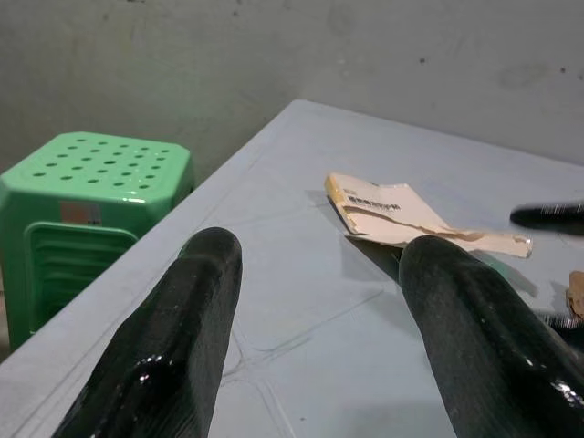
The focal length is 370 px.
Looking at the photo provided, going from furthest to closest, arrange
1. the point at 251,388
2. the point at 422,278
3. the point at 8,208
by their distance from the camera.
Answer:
the point at 8,208, the point at 251,388, the point at 422,278

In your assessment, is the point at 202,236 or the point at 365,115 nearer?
the point at 202,236

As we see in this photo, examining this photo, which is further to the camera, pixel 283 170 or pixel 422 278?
pixel 283 170

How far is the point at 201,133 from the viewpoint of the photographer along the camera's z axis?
2.775 feet

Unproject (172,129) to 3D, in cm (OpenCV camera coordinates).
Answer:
(-28.0, -20.3, 84.7)

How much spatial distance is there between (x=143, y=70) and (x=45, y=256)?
446 millimetres

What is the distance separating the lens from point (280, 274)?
0.809 ft

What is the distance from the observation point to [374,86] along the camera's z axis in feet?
2.743

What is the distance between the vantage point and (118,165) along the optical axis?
2.158 feet

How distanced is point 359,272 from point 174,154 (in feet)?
1.936

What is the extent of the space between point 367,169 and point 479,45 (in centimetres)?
58.1

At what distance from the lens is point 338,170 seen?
44.4 centimetres

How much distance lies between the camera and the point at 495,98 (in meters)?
0.848

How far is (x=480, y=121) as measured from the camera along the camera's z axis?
860mm

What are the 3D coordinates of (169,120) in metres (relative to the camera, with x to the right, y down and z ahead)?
(-0.285, -0.220, 0.841)

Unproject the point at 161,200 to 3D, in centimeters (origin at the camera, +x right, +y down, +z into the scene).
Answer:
(-21.3, -2.8, 59.0)

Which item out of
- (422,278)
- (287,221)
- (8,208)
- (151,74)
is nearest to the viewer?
(422,278)

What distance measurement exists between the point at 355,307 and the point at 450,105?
0.765 m

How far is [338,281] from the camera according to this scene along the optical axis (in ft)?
0.830

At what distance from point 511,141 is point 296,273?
828 millimetres

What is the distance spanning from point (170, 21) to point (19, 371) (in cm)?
80.1

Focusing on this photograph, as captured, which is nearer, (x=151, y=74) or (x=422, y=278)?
(x=422, y=278)

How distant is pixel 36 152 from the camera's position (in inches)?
25.18
